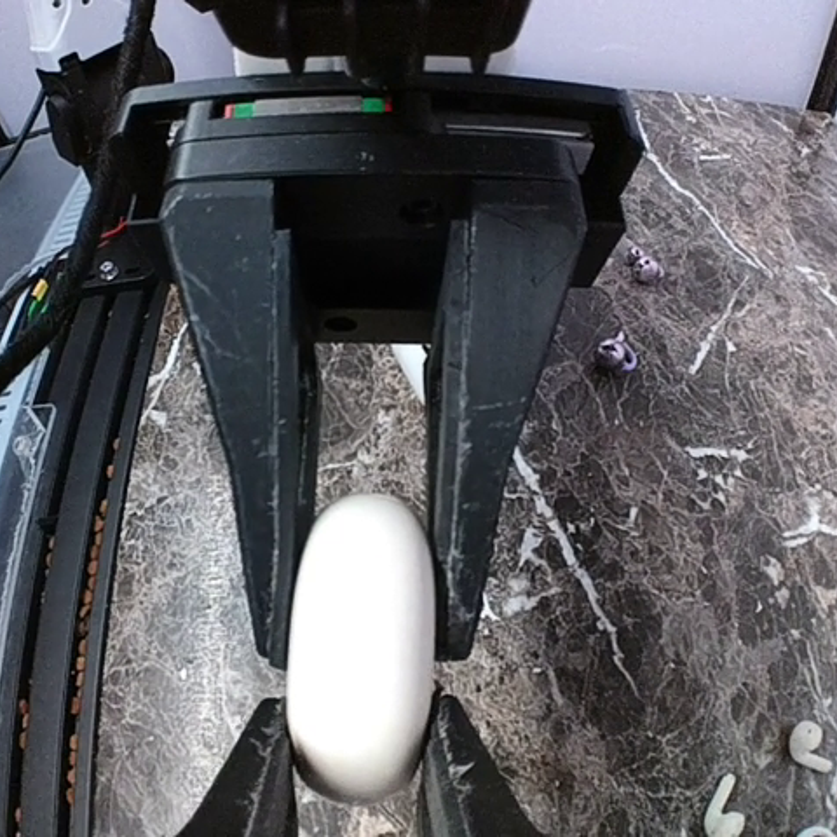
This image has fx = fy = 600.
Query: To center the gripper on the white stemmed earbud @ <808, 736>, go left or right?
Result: Confirmed: right.
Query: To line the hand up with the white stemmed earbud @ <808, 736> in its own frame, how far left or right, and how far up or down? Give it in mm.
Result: Move 200 mm to the right and 119 mm down.
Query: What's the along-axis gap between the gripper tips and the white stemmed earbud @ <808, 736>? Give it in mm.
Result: 46 mm from the fingertips.
